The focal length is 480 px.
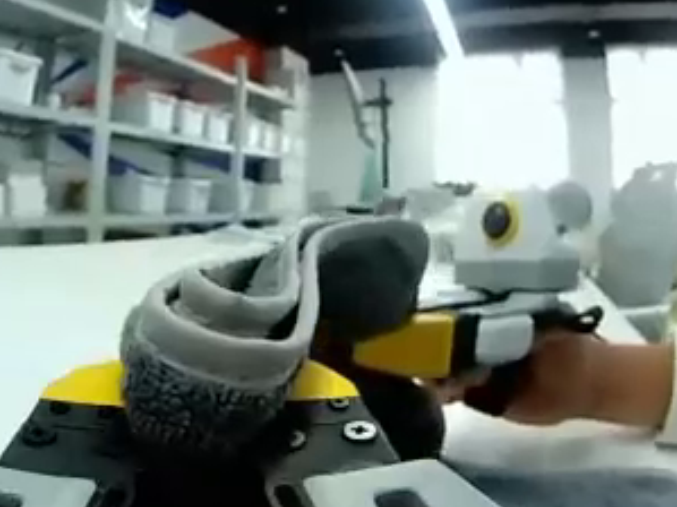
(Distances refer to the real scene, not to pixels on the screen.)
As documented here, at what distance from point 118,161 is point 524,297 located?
3601mm

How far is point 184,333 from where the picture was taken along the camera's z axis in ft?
0.248

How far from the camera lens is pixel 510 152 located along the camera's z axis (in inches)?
209.68

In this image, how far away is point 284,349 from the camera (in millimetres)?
79

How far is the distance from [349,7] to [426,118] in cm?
183.2

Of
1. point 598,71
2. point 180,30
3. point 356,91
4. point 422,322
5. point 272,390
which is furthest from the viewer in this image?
point 598,71

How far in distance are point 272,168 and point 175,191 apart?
183.8 cm

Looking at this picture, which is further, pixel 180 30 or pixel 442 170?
pixel 442 170

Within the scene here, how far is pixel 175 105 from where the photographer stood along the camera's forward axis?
3.028 meters

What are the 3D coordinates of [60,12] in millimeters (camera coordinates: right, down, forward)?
(-1436, -1255, 1982)

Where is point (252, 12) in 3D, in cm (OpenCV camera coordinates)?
(-76.1, -232.4, 419.0)

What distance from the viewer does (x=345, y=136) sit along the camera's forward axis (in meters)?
5.550

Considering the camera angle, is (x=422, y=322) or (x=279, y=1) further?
(x=279, y=1)

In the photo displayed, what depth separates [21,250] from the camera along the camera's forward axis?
0.901 m

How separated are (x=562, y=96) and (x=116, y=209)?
4.900 metres

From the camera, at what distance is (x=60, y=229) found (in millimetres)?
2757

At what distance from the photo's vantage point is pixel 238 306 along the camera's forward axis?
85 millimetres

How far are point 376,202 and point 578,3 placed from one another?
12.010 ft

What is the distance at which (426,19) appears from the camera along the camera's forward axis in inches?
183.72

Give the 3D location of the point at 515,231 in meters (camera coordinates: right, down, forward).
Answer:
(0.103, -0.007, 0.265)

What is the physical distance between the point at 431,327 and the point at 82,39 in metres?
3.015

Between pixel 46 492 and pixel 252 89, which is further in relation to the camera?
pixel 252 89

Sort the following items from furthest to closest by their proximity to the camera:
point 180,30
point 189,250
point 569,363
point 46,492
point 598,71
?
point 598,71 > point 180,30 > point 189,250 > point 569,363 > point 46,492
